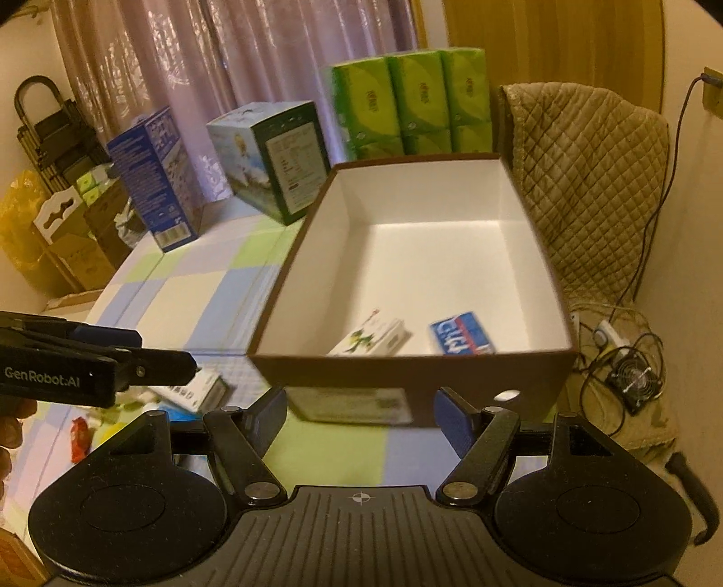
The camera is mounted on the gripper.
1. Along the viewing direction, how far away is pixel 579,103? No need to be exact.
Looks like 45 centimetres.
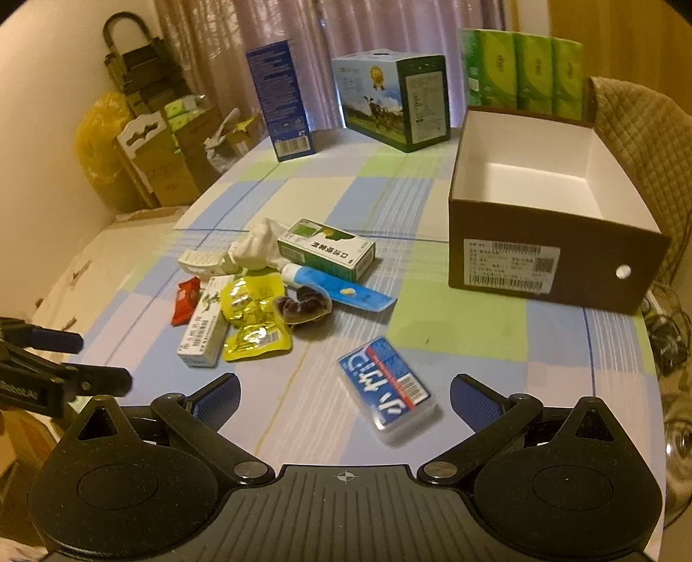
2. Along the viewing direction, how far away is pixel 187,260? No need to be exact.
Looks like 42 centimetres.
